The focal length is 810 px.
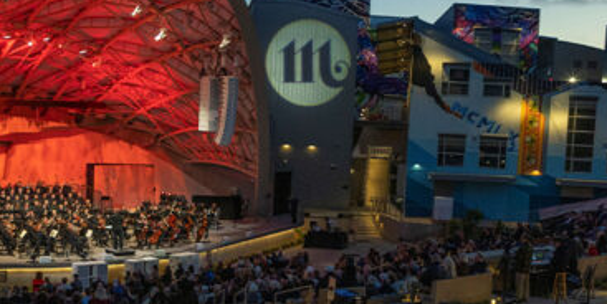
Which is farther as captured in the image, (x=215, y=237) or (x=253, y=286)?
(x=215, y=237)

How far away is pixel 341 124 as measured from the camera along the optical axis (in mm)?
41064

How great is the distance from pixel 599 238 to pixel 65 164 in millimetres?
27013

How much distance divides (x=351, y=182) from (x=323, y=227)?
12378 mm

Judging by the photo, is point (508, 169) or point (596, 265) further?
point (508, 169)

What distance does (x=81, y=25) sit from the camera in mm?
31310

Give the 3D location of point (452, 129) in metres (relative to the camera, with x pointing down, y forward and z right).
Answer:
(-1.02, 37.96, 6.94)

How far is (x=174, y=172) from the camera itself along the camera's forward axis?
40.7 m

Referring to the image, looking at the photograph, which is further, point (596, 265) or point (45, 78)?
point (45, 78)

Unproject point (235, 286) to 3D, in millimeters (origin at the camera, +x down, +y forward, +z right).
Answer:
(2917, 17305, -1469)

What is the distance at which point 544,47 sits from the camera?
52013 mm

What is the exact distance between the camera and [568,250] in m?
16.7

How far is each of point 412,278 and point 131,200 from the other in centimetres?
2568

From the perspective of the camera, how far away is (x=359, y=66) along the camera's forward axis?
48602 millimetres

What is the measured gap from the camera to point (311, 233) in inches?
1267

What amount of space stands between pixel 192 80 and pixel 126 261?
15.4 m

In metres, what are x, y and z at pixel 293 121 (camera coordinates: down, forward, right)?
(-1.52, 40.66, -0.51)

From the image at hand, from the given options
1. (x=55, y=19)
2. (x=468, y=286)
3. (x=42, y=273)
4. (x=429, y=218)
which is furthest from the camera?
(x=429, y=218)

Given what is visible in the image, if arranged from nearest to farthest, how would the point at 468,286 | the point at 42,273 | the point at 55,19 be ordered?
the point at 468,286 → the point at 42,273 → the point at 55,19

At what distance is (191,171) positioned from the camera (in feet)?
133

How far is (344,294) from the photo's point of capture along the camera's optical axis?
48.0ft

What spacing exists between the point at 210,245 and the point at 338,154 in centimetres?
1426

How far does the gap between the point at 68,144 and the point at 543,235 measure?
78.5 feet
